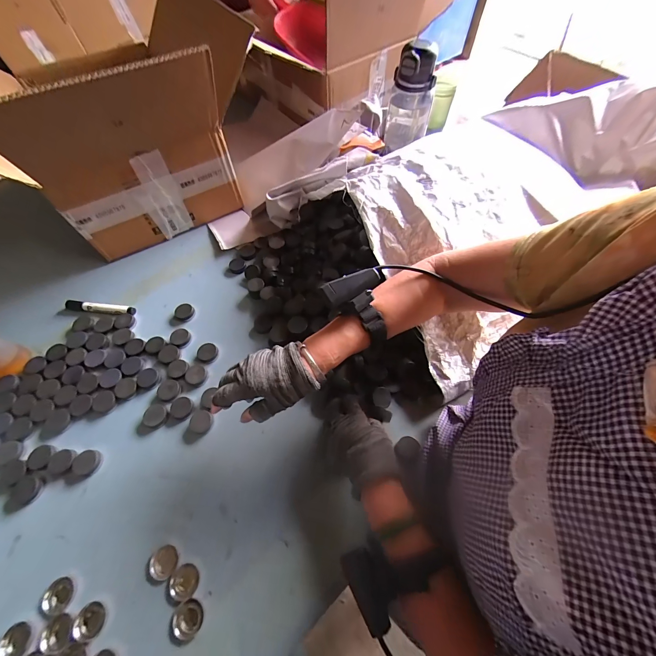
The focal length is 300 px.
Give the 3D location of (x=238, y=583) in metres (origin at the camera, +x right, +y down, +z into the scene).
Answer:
(-0.108, 0.308, 0.359)

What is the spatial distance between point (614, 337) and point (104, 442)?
0.600 meters

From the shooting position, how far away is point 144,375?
1.620 feet

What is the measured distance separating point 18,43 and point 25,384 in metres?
1.816

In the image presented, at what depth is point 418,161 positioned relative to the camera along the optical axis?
1.750ft

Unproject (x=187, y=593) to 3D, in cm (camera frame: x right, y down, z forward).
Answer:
(-16.6, 31.5, 35.2)

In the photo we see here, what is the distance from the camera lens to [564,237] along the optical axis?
0.262 meters

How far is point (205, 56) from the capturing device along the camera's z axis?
1.358 feet

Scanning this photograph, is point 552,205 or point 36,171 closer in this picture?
point 36,171

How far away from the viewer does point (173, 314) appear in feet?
1.824

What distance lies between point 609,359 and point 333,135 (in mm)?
638

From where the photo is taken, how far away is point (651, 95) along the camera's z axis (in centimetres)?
55.5

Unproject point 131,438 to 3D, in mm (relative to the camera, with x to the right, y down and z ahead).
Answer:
(-293, 165, 445)

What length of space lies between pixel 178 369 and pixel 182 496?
0.193 m

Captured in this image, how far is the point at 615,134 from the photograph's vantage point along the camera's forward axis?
0.588 meters

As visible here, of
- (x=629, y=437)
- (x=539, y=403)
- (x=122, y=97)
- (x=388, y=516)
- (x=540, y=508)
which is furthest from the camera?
(x=122, y=97)

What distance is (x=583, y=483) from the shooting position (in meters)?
0.187

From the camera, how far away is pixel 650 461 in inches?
6.57

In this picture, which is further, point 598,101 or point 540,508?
point 598,101

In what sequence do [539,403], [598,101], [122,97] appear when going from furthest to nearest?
[598,101] → [122,97] → [539,403]

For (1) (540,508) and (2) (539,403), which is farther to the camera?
(2) (539,403)

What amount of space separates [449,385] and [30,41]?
87.68 inches

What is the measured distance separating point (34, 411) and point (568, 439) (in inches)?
26.58
